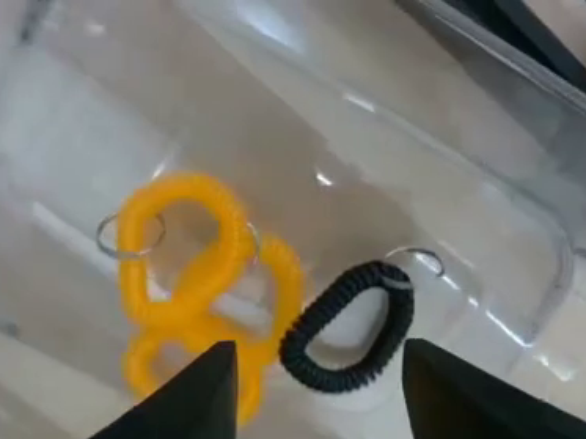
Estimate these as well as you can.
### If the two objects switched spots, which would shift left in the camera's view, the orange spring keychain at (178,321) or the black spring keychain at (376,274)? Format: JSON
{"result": "the black spring keychain"}

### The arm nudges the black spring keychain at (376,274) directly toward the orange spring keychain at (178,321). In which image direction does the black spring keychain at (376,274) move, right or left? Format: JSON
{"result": "left"}

